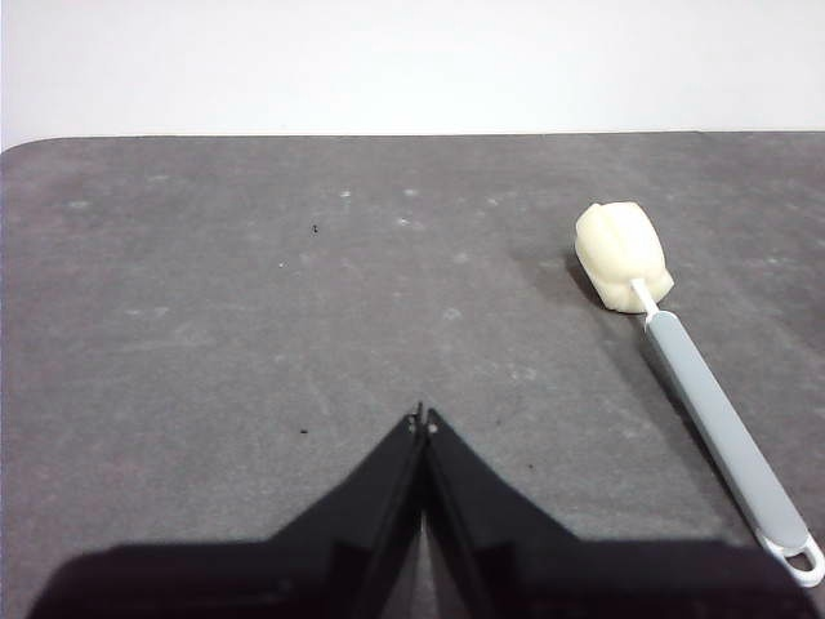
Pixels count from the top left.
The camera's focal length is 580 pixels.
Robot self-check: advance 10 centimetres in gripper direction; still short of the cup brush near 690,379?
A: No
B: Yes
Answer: B
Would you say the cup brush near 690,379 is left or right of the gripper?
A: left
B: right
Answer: B
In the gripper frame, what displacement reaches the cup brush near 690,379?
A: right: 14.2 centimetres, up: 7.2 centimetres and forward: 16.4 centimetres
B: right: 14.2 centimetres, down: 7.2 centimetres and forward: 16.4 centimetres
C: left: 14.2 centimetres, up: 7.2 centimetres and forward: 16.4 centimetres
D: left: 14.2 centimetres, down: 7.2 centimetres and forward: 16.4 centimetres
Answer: B
